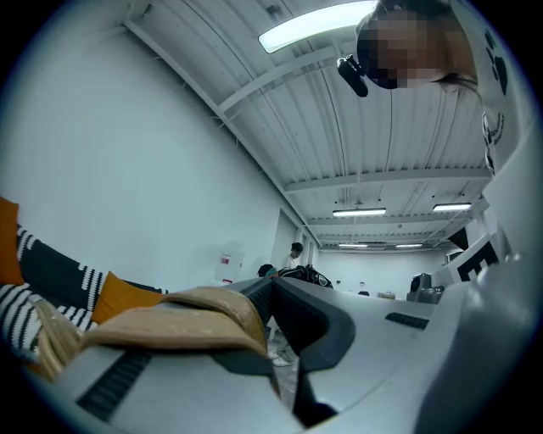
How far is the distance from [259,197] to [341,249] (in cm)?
421.9

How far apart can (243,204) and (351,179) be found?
1965mm

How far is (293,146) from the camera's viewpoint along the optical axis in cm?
187.1

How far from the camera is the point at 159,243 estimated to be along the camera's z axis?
95.9 centimetres

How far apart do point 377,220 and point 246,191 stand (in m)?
3.831

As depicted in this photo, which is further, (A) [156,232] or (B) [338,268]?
(B) [338,268]

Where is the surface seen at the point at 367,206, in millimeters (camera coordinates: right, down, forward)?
(2535, -286, 2926)

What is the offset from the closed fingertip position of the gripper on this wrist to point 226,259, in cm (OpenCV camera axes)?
(-51.1, 42.9, 126.2)

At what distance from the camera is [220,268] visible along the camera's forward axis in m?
1.393

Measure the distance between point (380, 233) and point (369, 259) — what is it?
1.261 meters

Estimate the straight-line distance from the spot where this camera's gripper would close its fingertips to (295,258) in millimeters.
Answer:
2263

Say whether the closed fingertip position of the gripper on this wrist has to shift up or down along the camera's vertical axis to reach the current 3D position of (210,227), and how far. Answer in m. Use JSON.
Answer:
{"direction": "down", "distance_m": 0.072}

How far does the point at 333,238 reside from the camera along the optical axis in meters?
4.559

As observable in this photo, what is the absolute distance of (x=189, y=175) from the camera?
1239 mm

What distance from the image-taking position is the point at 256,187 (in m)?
2.252

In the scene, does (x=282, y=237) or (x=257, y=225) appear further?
(x=282, y=237)

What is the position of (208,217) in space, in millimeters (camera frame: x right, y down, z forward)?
(-751, 2, 1439)

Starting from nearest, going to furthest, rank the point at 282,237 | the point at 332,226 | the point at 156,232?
the point at 156,232 → the point at 282,237 → the point at 332,226

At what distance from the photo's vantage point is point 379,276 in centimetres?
402.3

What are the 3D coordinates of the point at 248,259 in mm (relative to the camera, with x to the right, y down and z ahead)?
(-374, 684, 1986)

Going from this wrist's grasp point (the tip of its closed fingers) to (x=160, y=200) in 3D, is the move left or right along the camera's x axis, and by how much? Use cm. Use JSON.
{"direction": "left", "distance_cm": 105.1}

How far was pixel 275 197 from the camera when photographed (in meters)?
2.804

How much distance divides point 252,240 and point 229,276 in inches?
33.04

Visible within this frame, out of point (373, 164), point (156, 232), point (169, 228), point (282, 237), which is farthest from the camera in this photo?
point (282, 237)

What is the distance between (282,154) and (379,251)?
531.6 centimetres

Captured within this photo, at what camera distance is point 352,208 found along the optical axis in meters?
3.146
